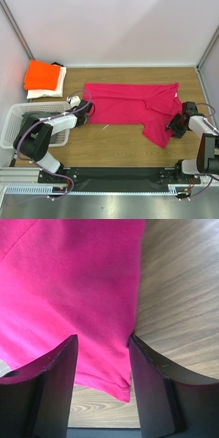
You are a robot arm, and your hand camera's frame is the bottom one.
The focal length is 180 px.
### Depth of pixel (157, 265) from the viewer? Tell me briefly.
Depth: 11.2 centimetres.

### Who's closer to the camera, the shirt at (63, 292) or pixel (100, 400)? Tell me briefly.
The shirt at (63, 292).

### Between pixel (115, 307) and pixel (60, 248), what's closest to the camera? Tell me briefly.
Pixel (60, 248), it seems.

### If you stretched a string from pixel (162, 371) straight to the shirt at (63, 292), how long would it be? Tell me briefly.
About 9.5 centimetres apart.

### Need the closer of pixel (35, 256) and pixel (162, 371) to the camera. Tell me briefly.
Pixel (162, 371), it seems.

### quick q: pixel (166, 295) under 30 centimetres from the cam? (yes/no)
Yes

